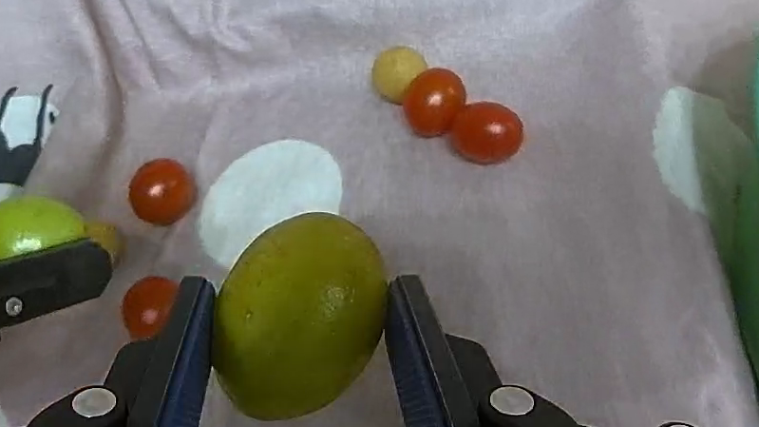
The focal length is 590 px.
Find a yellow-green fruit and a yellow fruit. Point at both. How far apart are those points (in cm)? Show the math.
Yellow-green fruit: pixel (302, 325), depth ≈ 10.9 cm
Yellow fruit: pixel (396, 71), depth ≈ 26.1 cm
Offset across the image ≈ 7.9 cm
Depth offset = 26.1 − 10.9 = 15.2 cm
Straight-line distance = √(offset across the image² + depth offset²) = √(7.9² + 15.2²) = 17.1 cm
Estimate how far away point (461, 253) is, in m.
0.212
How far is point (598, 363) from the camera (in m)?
0.155
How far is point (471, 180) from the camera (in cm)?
23.2
